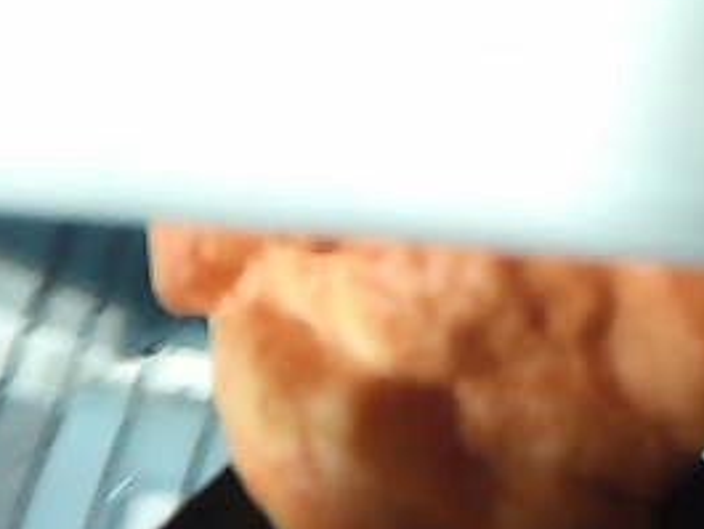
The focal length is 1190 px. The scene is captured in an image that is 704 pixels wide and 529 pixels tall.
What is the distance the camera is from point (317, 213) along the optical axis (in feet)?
0.265

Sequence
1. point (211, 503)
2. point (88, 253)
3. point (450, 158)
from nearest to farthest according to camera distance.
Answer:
point (450, 158)
point (211, 503)
point (88, 253)

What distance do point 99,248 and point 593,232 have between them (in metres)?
0.228

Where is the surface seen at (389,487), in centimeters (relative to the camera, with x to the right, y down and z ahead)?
(0.3, 1.4, 8.0)

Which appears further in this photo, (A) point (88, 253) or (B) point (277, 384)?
(A) point (88, 253)

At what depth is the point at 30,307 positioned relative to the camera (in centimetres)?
29.1

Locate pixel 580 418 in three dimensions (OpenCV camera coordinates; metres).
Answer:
(0.015, 0.010, 0.079)

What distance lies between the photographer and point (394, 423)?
7.9cm

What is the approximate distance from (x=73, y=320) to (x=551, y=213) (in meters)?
0.239

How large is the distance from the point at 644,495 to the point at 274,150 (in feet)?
0.113

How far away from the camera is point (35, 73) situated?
0.075 metres

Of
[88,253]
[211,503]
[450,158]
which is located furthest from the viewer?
[88,253]

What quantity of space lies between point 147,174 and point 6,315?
0.217 metres

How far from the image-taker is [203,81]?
0.257 feet

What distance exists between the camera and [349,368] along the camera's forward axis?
0.261 feet

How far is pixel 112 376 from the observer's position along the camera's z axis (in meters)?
0.311

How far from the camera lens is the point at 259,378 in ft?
0.271

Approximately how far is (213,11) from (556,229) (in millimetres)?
25

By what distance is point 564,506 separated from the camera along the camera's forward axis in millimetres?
80

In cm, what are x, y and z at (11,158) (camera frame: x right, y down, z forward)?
(-2.1, -0.7, 7.8)

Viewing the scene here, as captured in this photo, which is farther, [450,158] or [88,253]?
[88,253]
